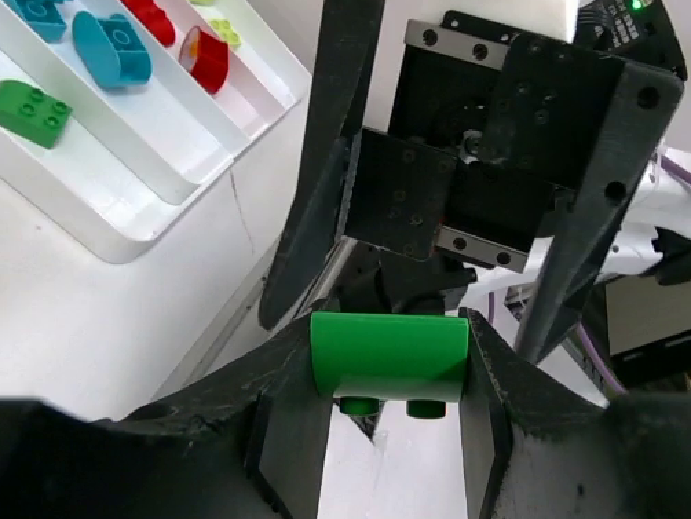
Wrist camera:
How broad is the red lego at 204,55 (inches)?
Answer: 2.2
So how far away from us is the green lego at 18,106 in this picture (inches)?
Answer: 14.8
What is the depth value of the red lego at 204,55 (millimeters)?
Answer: 504
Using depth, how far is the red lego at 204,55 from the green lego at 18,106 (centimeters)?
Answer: 17.3
